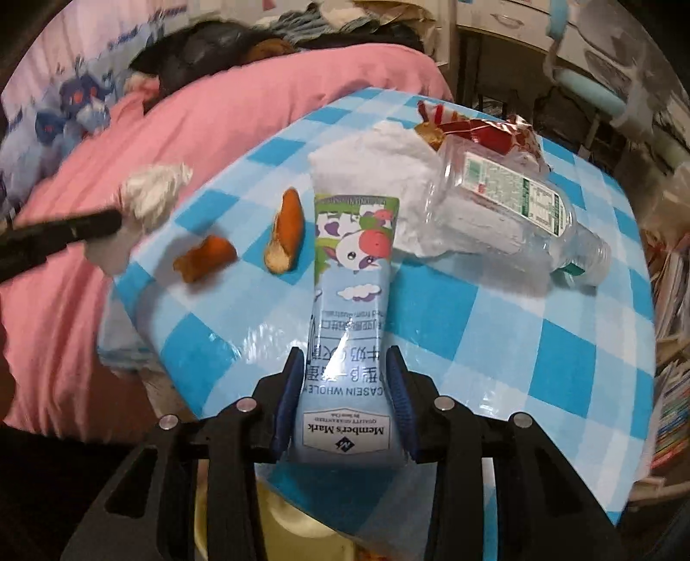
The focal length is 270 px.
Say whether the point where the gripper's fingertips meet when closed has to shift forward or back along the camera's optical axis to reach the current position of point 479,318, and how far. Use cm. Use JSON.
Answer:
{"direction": "forward", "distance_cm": 2.6}

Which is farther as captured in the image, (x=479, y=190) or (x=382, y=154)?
(x=382, y=154)

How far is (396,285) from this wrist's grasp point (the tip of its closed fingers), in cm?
6.8

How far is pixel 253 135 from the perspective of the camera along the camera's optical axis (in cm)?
29.8

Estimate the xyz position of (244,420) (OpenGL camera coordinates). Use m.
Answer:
(-0.030, -0.039, -0.068)

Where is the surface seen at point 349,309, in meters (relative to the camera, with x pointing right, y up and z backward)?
(0.002, -0.008, -0.114)

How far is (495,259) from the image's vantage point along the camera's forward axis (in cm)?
17.8

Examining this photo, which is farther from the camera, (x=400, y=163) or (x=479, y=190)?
(x=400, y=163)

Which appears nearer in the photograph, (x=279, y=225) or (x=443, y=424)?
(x=443, y=424)

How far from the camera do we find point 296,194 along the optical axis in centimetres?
20.2

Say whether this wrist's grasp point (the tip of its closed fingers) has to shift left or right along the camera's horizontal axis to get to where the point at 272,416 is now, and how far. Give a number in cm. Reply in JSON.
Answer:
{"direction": "left", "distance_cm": 2.3}

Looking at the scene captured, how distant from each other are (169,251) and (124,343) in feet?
0.40

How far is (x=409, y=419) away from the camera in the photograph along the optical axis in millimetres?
75

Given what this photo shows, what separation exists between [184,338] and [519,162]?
30.6 cm

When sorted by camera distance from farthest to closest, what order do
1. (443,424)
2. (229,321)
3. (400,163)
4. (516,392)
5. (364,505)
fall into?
(400,163)
(229,321)
(516,392)
(364,505)
(443,424)

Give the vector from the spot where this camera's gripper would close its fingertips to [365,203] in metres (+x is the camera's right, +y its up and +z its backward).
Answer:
(0.010, 0.081, -0.003)

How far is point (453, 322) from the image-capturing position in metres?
0.16

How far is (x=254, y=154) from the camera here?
28.5cm

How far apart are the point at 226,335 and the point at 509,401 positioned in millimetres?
181

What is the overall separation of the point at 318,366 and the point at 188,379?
10.5cm

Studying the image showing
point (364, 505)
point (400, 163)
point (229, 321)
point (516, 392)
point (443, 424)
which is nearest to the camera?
point (443, 424)

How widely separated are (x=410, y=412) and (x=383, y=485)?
70 millimetres

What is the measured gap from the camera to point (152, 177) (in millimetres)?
126

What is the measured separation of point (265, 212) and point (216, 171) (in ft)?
0.42

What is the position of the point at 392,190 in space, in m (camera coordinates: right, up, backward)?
(0.034, 0.073, -0.183)

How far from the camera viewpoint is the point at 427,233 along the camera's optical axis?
0.563ft

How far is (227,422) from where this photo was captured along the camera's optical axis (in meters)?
0.07
